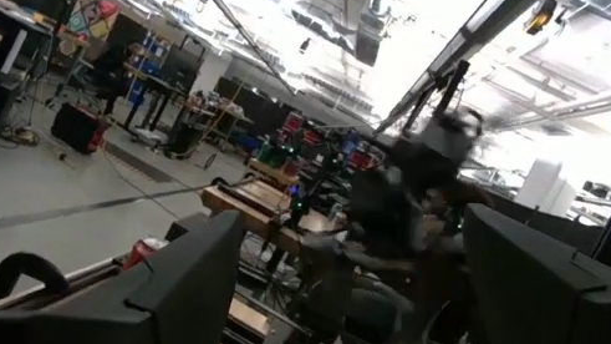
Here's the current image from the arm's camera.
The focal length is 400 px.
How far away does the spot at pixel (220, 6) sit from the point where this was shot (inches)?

211.8 inches.

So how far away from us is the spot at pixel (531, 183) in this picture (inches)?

183.0 inches.

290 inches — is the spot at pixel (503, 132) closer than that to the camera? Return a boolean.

True

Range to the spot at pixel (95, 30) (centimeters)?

509.8 centimeters.

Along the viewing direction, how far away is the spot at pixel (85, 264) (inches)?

92.3 inches.

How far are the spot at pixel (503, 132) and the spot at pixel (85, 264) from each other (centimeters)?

481.3 centimeters.

